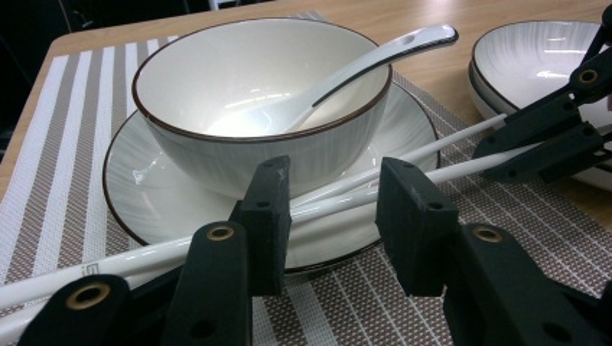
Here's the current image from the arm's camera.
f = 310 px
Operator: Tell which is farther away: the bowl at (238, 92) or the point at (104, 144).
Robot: point at (104, 144)
